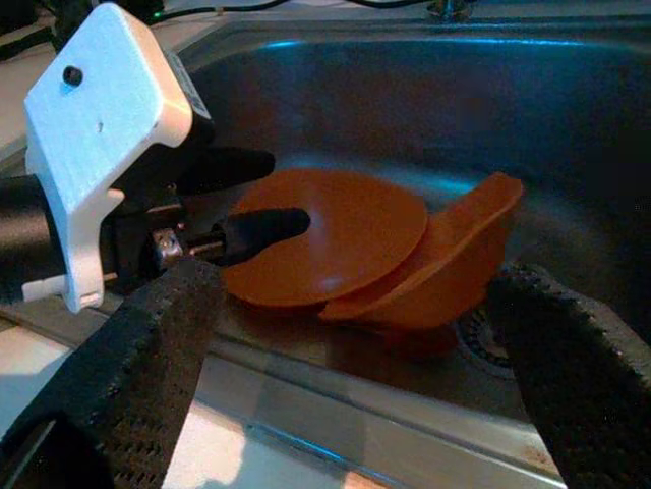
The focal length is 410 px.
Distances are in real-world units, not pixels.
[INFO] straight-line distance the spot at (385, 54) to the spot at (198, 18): 29 centimeters.
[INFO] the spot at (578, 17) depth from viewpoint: 36 centimeters.
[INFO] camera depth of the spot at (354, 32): 43 centimeters.
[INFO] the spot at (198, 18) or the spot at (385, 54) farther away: The spot at (198, 18).
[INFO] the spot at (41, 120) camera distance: 12 centimeters.
